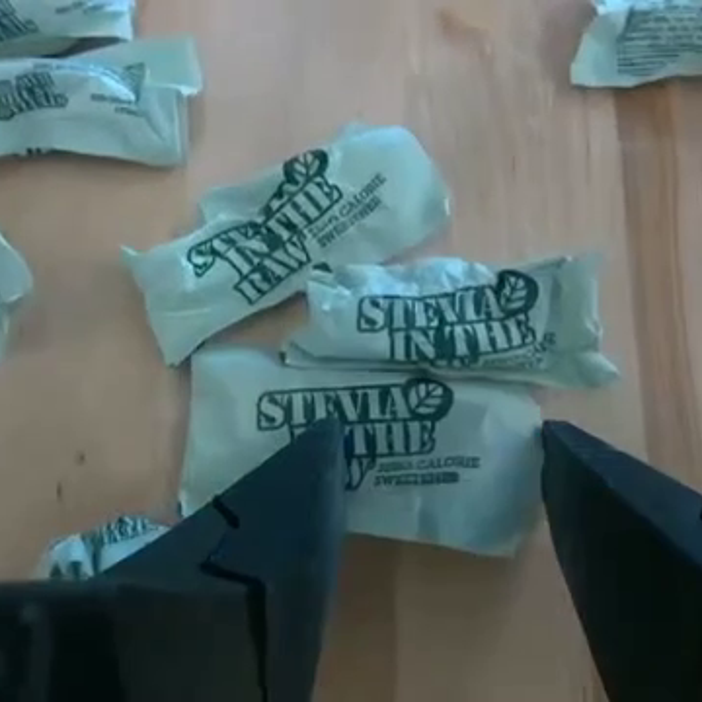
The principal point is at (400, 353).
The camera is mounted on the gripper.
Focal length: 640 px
1. From the spot where the gripper fingertips meet, where is the pale green-and-white wrapper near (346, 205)? I want three numbers in cm, along the camera axes x right, y down, z forward.
-2.0, -4.4, 0.7
2. Could you work out the 3D offset from the gripper's fingertips to the green-and-white packet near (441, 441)? Three numbers please, in cm, along the camera axes: x right, y down, z forward.
-0.3, -0.3, -0.6
